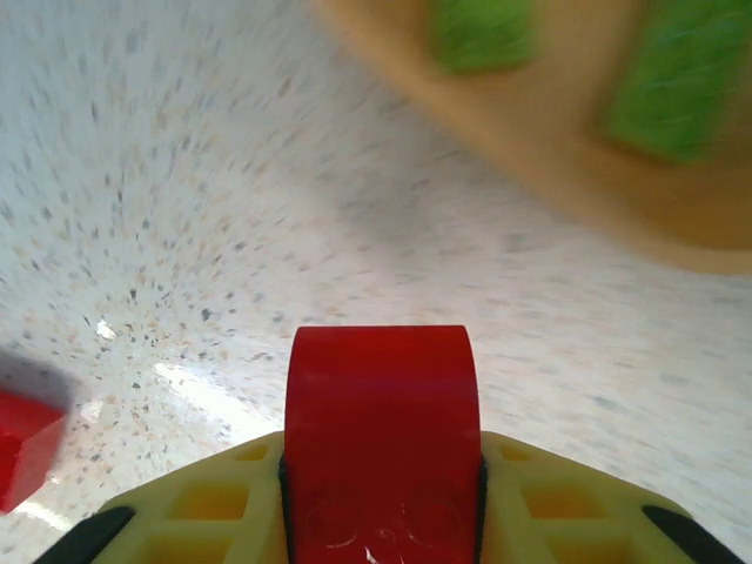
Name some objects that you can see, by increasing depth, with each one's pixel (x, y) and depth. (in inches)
green block: [470, 34], 5.7 in
green block: [670, 105], 5.7 in
orange plate: [536, 121], 6.1 in

